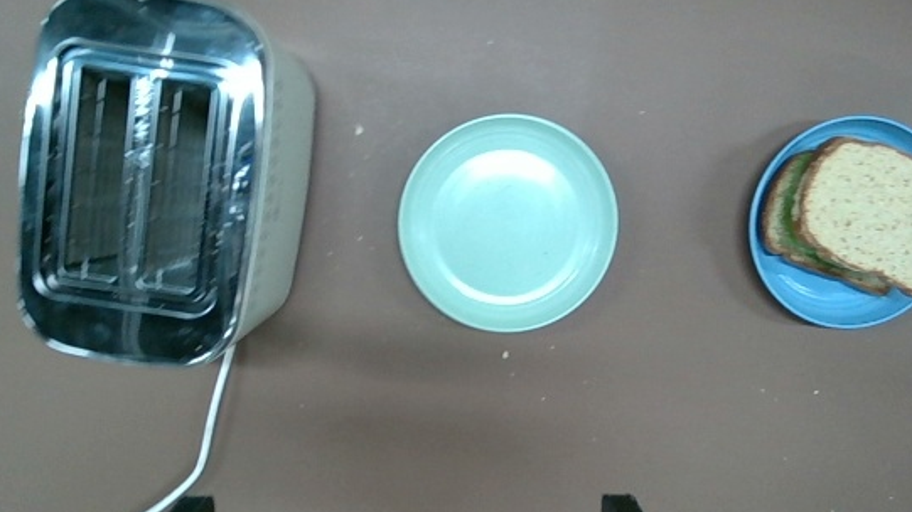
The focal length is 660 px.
The breadth of the pale mint-green plate seen at <508, 216> is about 20.0 cm.
In the real scene, the bread slice seen at <879, 213> and the toaster seen at <167, 149> are separated by 58.2 cm, point to point.
The toaster seen at <167, 149> is at a depth of 43.9 cm.
